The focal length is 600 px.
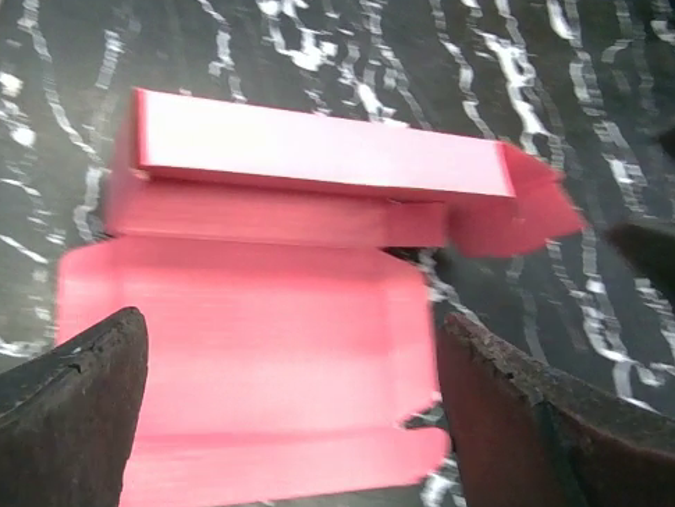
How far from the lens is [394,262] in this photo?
0.928 ft

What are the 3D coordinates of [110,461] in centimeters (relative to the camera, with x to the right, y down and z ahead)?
(-4.6, 4.2, 11.9)

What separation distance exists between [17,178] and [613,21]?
375 millimetres

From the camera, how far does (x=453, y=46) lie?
1.095 feet

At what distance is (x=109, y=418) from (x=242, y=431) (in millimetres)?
121

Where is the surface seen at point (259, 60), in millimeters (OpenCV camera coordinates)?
(-36, -89, 277)

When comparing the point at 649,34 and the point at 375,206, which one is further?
the point at 649,34

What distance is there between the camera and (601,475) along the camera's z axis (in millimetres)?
72

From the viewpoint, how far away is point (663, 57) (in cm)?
42.0

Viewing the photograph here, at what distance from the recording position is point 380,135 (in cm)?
19.3

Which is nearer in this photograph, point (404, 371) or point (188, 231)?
point (188, 231)

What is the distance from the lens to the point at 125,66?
0.247m

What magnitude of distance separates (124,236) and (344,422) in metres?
0.118

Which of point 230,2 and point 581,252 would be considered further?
point 581,252

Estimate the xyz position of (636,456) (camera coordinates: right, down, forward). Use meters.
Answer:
(0.032, 0.022, 0.066)

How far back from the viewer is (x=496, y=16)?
356mm

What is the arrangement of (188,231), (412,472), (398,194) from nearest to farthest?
1. (398,194)
2. (188,231)
3. (412,472)

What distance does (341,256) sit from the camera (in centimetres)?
27.1

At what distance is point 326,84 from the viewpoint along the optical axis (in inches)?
11.45

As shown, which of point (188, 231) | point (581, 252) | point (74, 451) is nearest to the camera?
point (74, 451)

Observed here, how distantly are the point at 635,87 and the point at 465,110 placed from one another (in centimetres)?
14.5

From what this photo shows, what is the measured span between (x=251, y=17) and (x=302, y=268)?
121 millimetres
